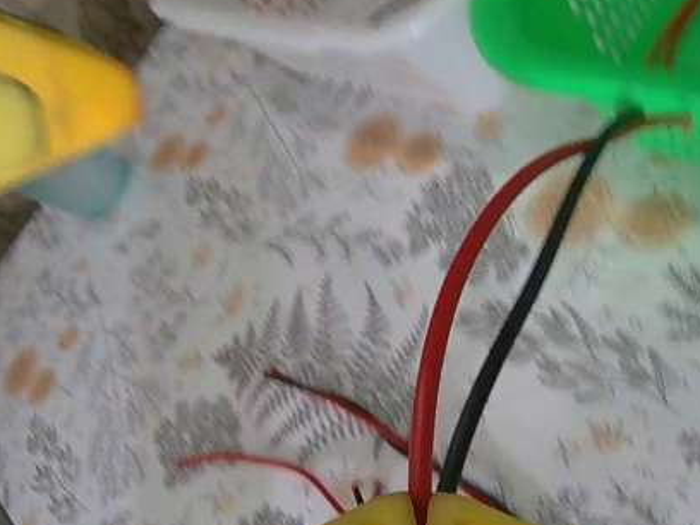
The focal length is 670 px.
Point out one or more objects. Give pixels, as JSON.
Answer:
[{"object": "black cable", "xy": [512, 325]}, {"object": "red cable", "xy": [438, 323]}]

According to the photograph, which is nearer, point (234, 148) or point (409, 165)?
point (409, 165)

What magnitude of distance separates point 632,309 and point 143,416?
0.975ft

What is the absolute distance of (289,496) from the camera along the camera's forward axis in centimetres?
32.9

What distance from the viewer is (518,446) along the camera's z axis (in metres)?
0.271

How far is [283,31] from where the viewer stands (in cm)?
32.3

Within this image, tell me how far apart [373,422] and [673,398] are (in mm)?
136

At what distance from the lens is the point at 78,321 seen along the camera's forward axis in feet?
1.694

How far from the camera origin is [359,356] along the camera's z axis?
34.4cm

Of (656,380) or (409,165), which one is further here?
(409,165)

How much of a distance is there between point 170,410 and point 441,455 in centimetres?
18.9

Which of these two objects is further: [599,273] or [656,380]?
[599,273]

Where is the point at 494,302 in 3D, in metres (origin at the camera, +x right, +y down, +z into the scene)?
(0.068, 0.019, 0.311)

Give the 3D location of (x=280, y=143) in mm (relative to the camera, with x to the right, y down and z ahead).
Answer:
(-47, -83, 473)

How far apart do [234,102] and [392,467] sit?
336mm

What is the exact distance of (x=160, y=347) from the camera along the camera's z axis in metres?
0.444

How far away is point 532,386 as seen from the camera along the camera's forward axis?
28.0 centimetres

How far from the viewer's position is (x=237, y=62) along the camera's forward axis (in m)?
0.562
